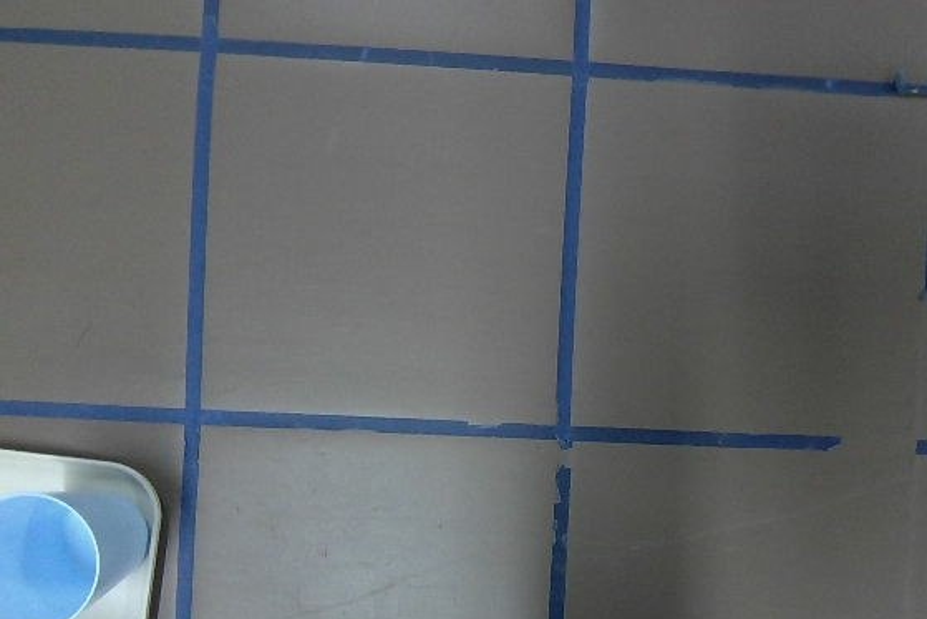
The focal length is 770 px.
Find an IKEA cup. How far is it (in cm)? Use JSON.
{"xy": [68, 543], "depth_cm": 48.0}
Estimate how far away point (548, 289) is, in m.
0.500
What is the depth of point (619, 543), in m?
0.507
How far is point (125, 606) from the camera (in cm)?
49.1
